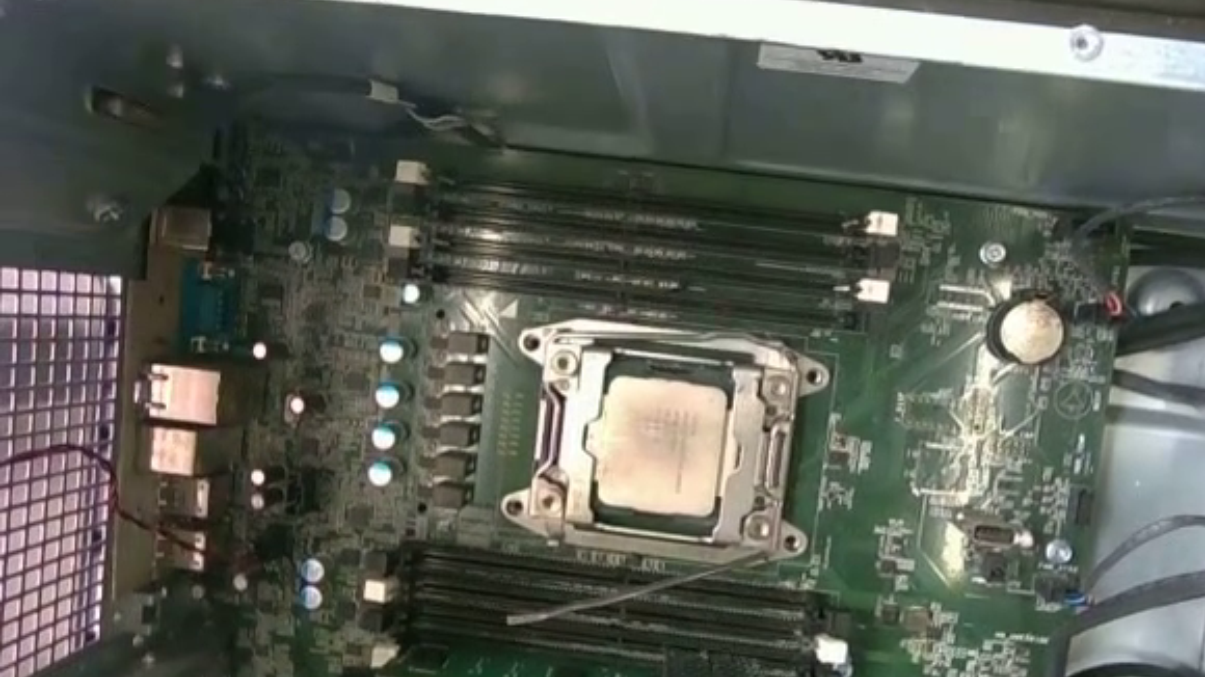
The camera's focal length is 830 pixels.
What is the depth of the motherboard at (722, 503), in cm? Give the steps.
Physical size ≈ 30.8 cm
Edge pixels: (149, 456), (1089, 534)
Size in pixels = √((1089 - 149)² + (534 - 456)²) = 943 px
Depth = focal length × physical size / size in pixels = 830 × 30.8 / 943 = 27.1 cm
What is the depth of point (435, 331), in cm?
28.1
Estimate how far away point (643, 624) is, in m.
0.28
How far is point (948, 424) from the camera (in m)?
0.27
